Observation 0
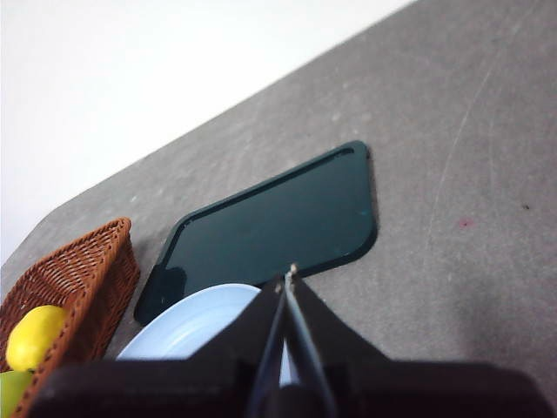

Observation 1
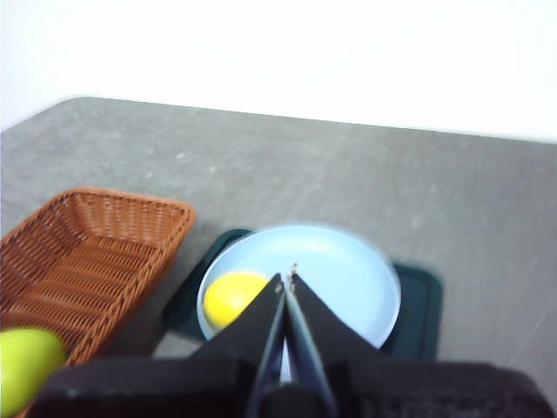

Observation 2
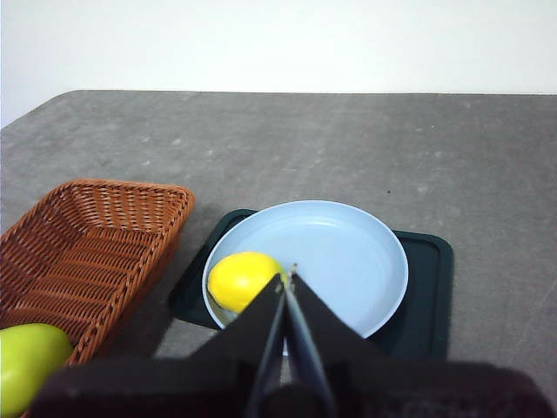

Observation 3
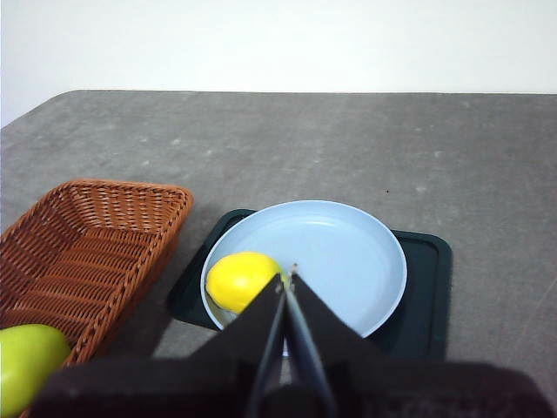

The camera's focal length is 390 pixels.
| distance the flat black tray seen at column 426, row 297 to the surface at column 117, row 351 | 295 mm |
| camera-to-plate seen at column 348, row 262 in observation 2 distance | 405 mm |
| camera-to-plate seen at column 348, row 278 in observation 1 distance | 428 mm |
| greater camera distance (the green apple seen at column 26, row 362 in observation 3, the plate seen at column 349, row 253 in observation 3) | The plate |
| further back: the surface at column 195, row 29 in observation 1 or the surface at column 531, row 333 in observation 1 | The surface at column 195, row 29 in observation 1 |
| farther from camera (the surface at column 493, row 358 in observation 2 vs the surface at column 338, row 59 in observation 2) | The surface at column 338, row 59 in observation 2 |
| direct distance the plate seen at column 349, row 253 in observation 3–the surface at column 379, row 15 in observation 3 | 442 mm |
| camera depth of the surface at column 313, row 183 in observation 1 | 604 mm |
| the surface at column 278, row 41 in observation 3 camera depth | 728 mm |
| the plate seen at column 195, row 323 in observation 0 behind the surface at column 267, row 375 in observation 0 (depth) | 238 mm |
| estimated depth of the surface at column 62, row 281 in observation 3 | 438 mm |
